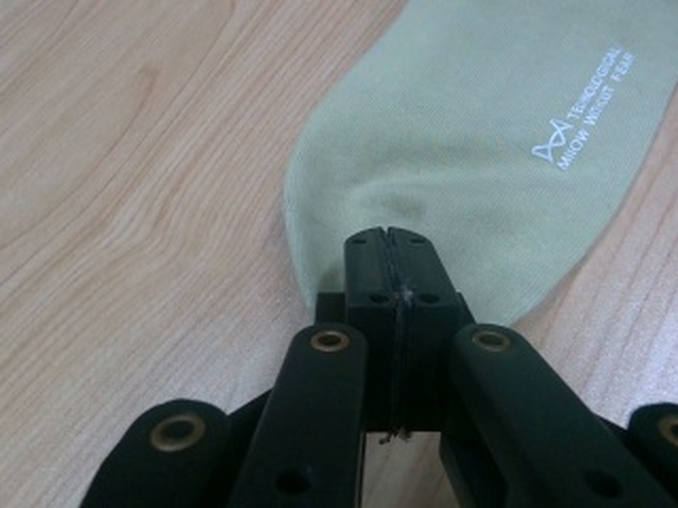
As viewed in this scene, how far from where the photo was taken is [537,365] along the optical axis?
6.6cm

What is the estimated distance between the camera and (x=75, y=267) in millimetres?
131

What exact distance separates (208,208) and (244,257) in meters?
0.020

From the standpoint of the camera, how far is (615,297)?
0.342 feet

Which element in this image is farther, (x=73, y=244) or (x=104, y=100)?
(x=104, y=100)

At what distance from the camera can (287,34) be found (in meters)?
0.156

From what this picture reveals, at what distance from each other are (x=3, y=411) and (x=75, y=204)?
6.1 cm

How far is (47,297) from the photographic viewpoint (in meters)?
0.128

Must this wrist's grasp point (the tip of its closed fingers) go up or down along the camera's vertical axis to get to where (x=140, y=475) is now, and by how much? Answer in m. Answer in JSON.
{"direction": "down", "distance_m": 0.018}

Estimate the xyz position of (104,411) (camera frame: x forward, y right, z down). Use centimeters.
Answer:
(11.2, -5.7, 3.9)

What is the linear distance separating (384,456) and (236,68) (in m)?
0.127

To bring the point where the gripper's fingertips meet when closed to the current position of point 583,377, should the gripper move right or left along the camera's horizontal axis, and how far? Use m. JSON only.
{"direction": "right", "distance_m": 0.043}

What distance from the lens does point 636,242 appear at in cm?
10.8

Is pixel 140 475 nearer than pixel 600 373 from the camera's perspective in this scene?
Yes

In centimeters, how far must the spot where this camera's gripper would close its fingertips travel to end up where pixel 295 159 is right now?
3.8

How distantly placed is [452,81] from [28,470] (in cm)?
14.2

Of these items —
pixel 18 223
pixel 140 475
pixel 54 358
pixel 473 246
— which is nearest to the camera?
pixel 140 475

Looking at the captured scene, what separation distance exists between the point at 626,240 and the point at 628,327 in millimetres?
22

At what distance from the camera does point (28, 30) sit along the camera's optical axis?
183 millimetres

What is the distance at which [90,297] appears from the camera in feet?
0.414

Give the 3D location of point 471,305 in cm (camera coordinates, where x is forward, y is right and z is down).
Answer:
(9.3, 2.7, 1.1)

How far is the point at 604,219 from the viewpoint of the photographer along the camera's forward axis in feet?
0.367

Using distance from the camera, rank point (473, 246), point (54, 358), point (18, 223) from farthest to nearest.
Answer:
point (18, 223)
point (54, 358)
point (473, 246)

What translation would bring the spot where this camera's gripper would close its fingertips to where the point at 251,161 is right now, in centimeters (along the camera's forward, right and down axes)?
(2.3, -3.6, -3.5)

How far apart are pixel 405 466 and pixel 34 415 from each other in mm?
92

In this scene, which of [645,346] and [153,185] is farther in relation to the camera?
[153,185]

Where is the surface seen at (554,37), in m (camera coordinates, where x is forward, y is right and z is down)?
(0.133, 0.063, -0.063)
